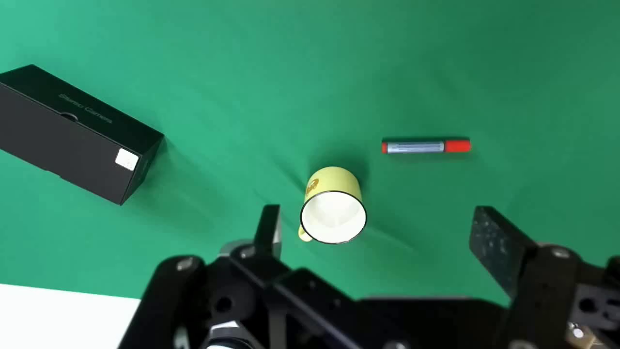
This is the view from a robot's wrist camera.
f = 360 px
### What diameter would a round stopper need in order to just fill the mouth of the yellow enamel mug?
~0.09 m

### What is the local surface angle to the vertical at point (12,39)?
~90 deg

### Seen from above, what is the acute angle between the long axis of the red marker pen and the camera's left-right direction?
~1 deg

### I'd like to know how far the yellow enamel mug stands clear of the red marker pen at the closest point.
~0.05 m

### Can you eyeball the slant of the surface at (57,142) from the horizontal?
~1 deg

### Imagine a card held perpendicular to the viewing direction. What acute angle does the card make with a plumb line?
~59 deg

